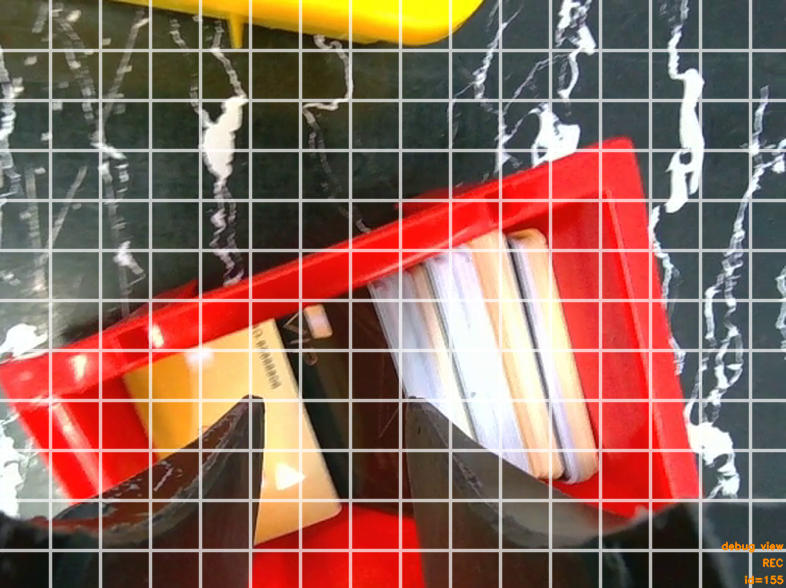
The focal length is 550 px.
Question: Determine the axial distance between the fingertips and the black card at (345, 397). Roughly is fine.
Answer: 1 inch

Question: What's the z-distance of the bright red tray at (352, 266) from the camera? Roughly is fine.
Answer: 5 inches

